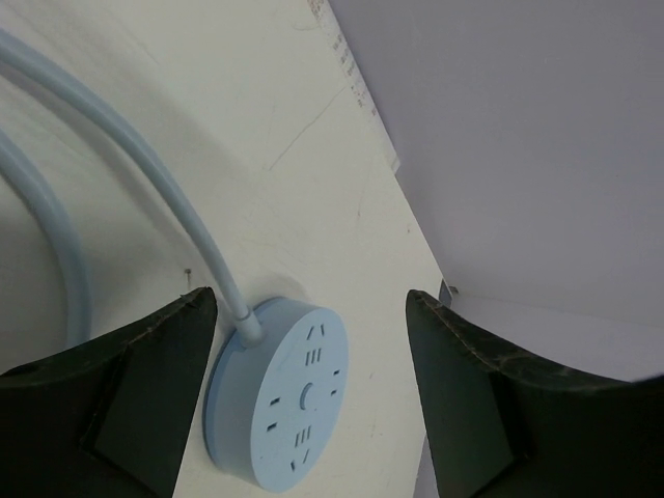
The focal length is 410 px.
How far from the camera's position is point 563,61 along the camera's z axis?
26.0 cm

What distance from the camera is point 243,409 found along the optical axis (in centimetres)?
18.7

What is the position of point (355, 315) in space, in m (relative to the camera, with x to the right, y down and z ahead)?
(0.026, 0.053, 0.345)

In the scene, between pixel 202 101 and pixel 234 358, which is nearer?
pixel 202 101

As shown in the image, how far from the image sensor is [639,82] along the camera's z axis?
256mm

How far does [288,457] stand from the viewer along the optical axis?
0.712 ft

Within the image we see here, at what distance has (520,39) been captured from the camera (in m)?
0.256

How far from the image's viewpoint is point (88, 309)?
0.139 meters

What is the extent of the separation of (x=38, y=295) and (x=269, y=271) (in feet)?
0.393

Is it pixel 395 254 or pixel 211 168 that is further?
pixel 395 254

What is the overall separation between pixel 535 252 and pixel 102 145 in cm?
51.6

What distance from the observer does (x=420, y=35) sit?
277 millimetres

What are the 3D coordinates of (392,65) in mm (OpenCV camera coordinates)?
(52, -143, 310)

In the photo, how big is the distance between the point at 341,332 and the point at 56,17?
20.3cm

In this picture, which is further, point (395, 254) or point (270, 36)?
point (395, 254)

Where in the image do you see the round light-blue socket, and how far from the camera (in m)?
[280,405], 0.203 m

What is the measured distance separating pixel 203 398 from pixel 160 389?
0.329ft

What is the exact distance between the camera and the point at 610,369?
633mm
